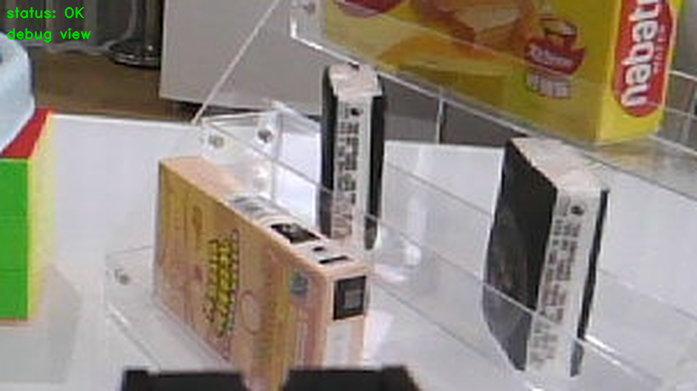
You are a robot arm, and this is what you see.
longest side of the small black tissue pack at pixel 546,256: 86mm
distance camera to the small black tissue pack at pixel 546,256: 408mm
